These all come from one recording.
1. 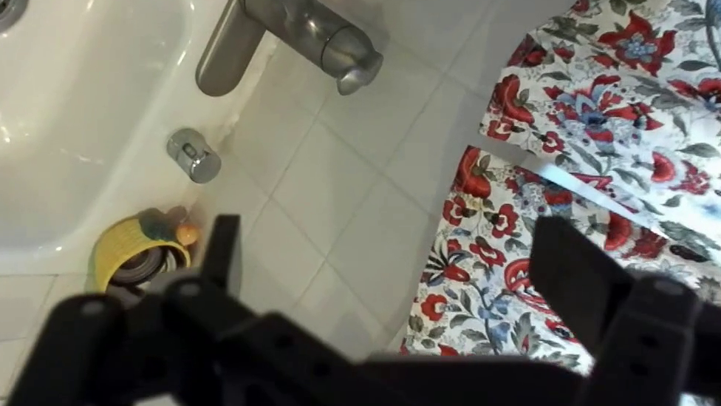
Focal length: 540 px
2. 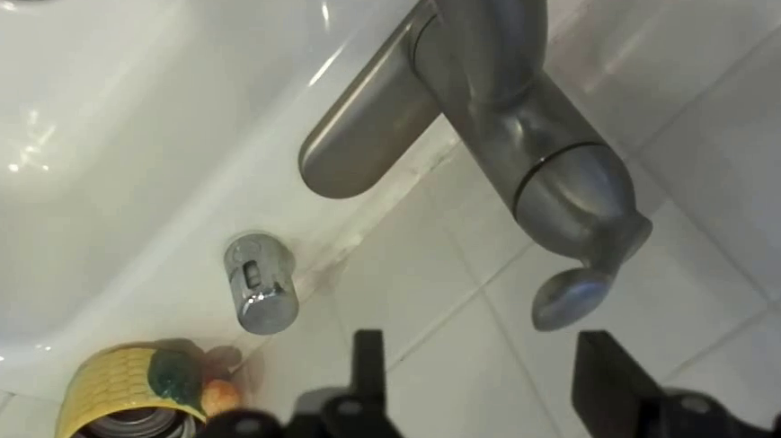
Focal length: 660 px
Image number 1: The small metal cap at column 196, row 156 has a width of 43 mm.
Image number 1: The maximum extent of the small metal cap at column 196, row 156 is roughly 76 mm.
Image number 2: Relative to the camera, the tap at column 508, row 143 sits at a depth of 296 mm.
